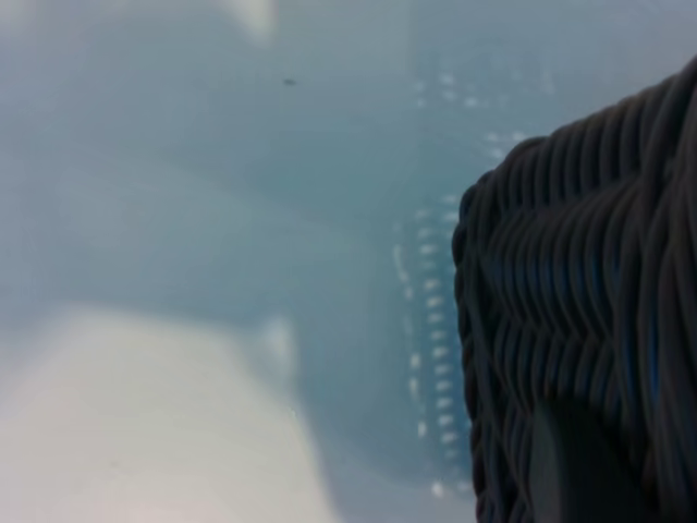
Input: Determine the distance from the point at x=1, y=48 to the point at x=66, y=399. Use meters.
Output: The direct distance between the point at x=1, y=48 and the point at x=66, y=399 works out to 0.121 m.
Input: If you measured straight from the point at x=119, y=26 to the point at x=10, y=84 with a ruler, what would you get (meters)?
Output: A string stretched from the point at x=119, y=26 to the point at x=10, y=84 would measure 0.042 m.
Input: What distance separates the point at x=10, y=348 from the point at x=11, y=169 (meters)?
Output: The real-world distance between the point at x=10, y=348 and the point at x=11, y=169 is approximately 0.060 m.
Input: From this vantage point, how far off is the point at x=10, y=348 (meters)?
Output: From where the picture was taken, the point at x=10, y=348 is about 0.189 m away.
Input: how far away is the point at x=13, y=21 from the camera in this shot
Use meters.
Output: The point at x=13, y=21 has a depth from the camera of 0.195 m.
